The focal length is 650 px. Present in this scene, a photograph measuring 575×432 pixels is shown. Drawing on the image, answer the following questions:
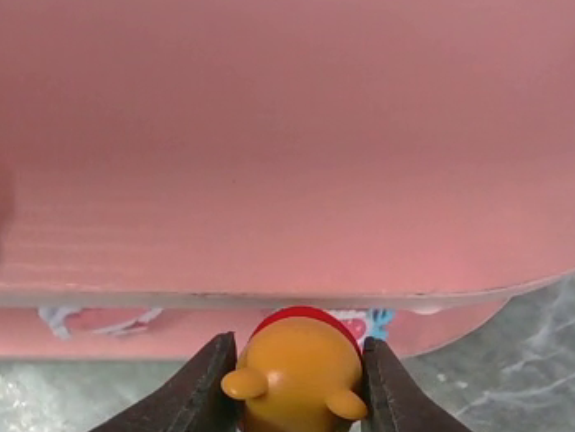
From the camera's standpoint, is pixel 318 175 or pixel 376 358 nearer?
pixel 376 358

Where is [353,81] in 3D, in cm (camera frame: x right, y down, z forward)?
(1.6, -3.2, 15.8)

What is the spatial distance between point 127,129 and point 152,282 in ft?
0.123

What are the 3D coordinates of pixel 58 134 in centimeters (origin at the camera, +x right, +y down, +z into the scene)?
(-5.4, -1.9, 15.7)

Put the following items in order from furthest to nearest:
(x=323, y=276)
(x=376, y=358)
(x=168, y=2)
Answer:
1. (x=168, y=2)
2. (x=323, y=276)
3. (x=376, y=358)

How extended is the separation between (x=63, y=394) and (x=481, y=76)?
266 millimetres

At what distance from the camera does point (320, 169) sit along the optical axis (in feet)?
0.497

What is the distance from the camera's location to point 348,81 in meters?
0.158

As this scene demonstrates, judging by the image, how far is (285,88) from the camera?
15.8cm

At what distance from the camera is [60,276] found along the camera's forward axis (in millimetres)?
147

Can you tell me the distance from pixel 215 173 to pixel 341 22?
0.162 ft

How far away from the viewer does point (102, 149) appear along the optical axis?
15.5 centimetres

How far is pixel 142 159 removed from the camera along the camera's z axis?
15.4 cm

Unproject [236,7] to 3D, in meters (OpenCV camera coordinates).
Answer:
(-0.012, -0.051, 0.165)

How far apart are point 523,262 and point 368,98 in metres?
0.053

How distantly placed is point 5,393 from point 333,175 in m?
0.257

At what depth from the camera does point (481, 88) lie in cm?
15.6

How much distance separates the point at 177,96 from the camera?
6.24 inches

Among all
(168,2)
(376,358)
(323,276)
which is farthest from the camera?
(168,2)

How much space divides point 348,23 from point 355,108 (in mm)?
23

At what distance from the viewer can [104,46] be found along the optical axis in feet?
0.536
